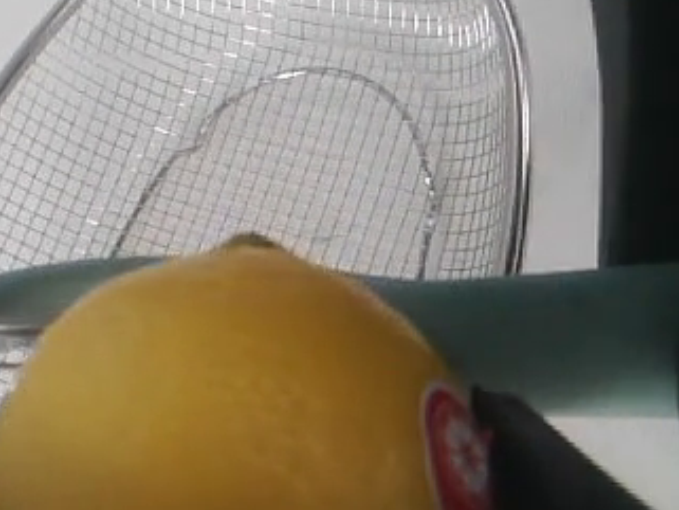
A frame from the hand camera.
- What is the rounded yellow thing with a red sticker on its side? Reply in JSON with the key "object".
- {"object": "lemon"}
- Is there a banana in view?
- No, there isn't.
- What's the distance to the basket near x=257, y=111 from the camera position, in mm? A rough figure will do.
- About 414 millimeters
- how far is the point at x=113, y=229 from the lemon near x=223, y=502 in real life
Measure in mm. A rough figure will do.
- About 336 millimeters
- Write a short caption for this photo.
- A lemon by a wire mesh basket
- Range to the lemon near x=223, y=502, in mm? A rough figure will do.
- About 86 millimeters
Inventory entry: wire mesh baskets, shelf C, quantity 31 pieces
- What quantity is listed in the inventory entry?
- 31 pieces
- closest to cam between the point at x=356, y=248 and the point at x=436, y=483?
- The point at x=436, y=483
